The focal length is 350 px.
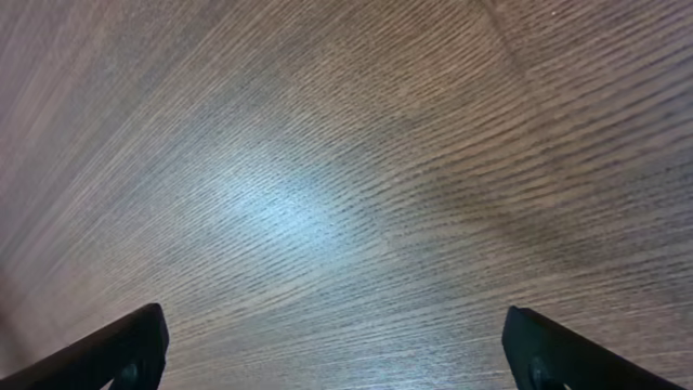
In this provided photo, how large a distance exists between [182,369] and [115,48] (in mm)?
228

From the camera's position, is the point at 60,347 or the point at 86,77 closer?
the point at 86,77

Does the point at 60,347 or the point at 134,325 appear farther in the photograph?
the point at 60,347

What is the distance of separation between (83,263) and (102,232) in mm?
46

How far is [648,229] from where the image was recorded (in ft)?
0.385

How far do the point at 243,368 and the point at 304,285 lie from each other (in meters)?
0.081

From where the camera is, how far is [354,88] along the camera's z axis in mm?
160

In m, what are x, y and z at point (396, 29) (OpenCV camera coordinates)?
(0.023, -0.069, 0.148)

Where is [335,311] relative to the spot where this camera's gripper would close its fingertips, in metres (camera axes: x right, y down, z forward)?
(-0.004, 0.026, 0.086)

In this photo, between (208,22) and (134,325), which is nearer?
(134,325)

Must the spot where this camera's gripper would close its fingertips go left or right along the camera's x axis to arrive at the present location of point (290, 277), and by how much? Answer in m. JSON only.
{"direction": "left", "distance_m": 0.028}

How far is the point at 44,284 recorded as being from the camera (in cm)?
33.4

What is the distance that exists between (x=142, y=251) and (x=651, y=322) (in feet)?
0.931

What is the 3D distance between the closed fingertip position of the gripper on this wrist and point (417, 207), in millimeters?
73

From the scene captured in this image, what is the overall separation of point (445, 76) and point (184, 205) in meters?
0.174

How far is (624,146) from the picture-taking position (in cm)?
11.7

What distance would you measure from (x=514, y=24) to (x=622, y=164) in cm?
6.2

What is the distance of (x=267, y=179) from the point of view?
0.621 feet

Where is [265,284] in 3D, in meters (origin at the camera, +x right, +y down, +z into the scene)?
(-0.044, 0.052, 0.201)

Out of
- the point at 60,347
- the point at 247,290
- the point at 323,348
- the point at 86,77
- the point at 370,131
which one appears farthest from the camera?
the point at 60,347

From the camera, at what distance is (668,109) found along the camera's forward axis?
0.365ft

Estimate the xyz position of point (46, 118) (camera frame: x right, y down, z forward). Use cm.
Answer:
(-24.8, -6.2, 29.0)

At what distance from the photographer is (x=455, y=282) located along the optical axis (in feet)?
0.491

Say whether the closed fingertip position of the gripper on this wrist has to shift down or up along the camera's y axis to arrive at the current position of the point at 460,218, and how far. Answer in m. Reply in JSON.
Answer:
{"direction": "up", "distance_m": 0.025}

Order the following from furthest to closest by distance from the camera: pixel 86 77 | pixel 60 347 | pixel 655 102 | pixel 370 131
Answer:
1. pixel 60 347
2. pixel 86 77
3. pixel 370 131
4. pixel 655 102

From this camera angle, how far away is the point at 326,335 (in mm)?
185

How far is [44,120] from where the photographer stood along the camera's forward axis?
29.0 centimetres
